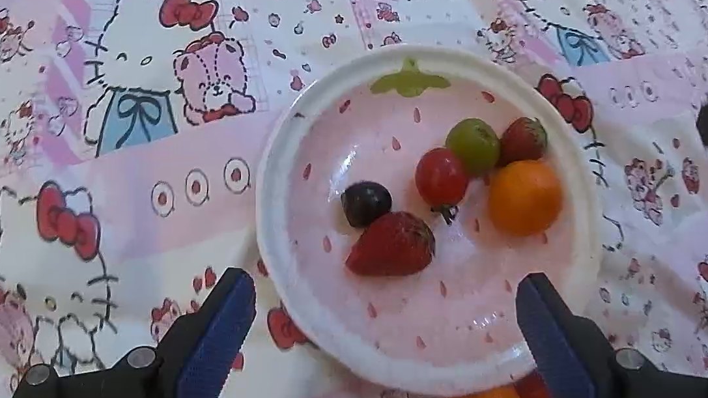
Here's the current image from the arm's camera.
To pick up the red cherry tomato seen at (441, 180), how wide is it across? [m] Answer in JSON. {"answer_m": 0.028}
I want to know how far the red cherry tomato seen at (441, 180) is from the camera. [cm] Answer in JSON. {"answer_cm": 21.3}
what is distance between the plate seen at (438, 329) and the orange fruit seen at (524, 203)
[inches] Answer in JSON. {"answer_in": 3.2}
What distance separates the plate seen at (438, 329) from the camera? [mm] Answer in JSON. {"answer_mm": 201}
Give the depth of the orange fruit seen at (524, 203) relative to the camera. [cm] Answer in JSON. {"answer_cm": 20.7}
